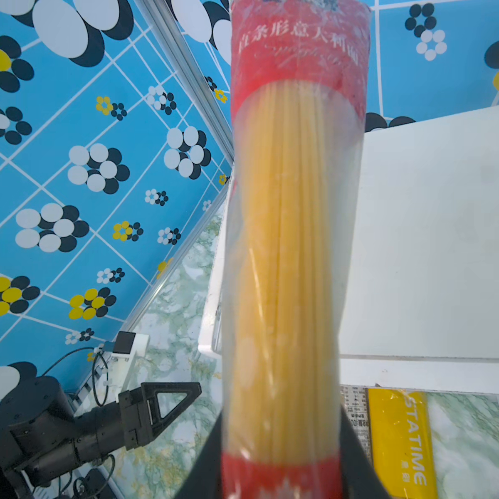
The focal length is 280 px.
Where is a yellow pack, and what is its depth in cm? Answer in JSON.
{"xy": [400, 416], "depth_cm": 40.8}
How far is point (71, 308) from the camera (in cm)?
61.6
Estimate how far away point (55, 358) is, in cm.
62.2
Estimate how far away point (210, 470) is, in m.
0.062
